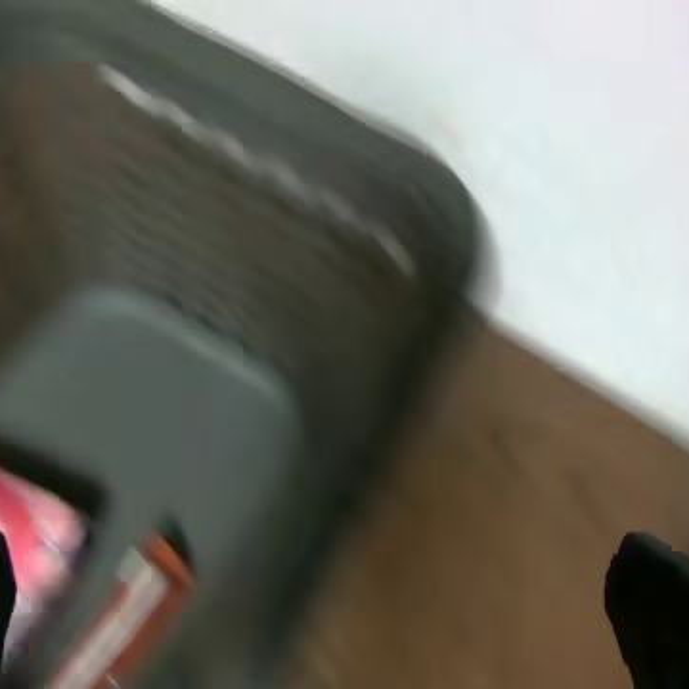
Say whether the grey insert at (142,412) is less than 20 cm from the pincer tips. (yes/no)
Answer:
no
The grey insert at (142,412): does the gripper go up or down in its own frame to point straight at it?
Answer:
down
